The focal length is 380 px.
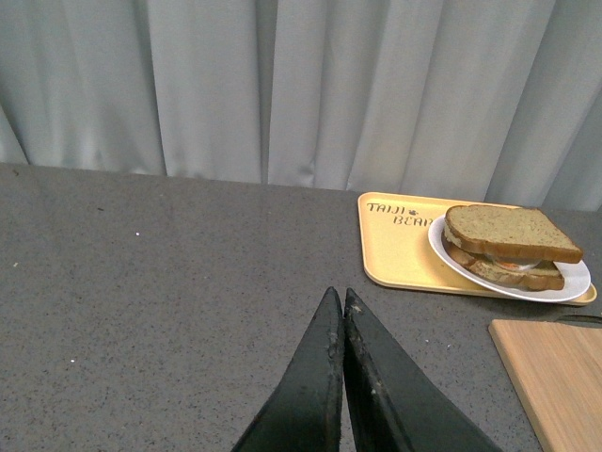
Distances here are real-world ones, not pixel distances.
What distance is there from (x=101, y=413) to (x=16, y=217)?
387mm

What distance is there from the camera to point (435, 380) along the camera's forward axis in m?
0.378

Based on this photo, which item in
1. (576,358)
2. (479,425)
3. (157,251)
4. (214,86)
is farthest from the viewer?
(214,86)

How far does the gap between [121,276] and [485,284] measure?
0.445 meters

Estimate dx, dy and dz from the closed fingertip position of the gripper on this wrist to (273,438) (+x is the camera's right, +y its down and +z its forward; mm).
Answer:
(-14, 12, -46)

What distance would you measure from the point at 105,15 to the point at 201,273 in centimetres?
39.4

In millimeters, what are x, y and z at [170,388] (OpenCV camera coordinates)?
(-122, 147, 351)

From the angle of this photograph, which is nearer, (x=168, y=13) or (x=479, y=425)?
(x=479, y=425)

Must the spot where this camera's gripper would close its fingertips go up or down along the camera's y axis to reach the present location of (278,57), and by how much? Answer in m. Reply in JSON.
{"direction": "up", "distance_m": 0.271}

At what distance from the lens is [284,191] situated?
0.673 metres

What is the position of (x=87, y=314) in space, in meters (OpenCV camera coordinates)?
(-0.237, 0.093, 0.416)

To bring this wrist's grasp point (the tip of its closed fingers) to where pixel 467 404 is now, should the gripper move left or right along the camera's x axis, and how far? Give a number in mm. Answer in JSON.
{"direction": "right", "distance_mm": 150}

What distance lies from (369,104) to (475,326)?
358 mm

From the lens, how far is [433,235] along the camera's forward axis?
1.750 ft

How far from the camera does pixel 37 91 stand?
0.611m

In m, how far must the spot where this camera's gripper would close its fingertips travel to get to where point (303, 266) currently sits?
0.410

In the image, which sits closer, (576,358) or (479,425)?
(479,425)

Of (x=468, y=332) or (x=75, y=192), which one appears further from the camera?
(x=75, y=192)

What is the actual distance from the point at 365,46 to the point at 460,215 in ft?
0.918

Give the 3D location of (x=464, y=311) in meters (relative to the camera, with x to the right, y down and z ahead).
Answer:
(0.204, 0.099, 0.466)

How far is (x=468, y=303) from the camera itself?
0.478 metres

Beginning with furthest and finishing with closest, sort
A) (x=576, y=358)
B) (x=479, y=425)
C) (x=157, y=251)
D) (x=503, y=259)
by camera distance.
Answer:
(x=157, y=251)
(x=503, y=259)
(x=576, y=358)
(x=479, y=425)

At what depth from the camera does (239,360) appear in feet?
1.256

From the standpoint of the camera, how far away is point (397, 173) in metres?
0.665

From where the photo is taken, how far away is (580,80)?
56.4 cm

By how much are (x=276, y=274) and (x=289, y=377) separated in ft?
1.411

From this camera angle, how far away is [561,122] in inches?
23.76
